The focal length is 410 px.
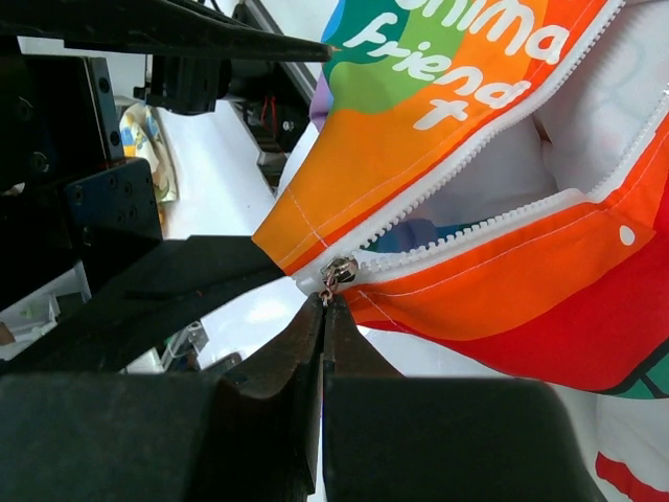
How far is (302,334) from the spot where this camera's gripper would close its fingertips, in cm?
4.9

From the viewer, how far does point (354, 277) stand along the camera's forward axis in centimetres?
14.0

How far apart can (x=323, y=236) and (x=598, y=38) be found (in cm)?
18.4

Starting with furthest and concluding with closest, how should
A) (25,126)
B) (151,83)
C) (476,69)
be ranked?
1. (151,83)
2. (476,69)
3. (25,126)

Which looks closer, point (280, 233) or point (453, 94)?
point (280, 233)

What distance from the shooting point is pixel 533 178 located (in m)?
0.271

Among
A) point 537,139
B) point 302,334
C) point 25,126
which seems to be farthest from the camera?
point 537,139

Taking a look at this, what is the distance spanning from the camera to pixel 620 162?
0.655ft

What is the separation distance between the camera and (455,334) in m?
0.155

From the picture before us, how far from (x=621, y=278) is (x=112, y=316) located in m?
0.199

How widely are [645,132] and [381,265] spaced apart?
0.490ft

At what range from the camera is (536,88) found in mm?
201

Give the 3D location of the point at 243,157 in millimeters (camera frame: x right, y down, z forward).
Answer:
(-140, -126, 569)

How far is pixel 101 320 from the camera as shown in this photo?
129 millimetres

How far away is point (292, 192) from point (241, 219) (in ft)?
1.548

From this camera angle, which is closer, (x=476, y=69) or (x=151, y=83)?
(x=476, y=69)

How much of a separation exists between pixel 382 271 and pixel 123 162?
0.375 feet

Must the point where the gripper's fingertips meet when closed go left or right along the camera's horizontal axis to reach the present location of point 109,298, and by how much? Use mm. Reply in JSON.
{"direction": "left", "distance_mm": 72}

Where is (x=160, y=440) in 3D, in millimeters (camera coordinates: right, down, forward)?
(-14, 14, 30)

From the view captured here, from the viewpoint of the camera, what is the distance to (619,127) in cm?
20.9

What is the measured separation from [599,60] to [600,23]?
2.0 cm

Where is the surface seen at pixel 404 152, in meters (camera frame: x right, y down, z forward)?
(0.023, -0.037, 0.157)

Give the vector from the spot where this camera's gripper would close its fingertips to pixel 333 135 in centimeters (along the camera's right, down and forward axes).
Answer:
(0.2, -6.2, 0.6)

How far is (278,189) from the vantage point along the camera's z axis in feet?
1.701

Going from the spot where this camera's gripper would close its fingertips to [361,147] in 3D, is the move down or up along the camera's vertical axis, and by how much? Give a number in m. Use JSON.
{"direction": "up", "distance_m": 0.057}

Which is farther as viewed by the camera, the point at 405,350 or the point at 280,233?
the point at 405,350

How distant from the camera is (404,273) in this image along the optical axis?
0.141 metres
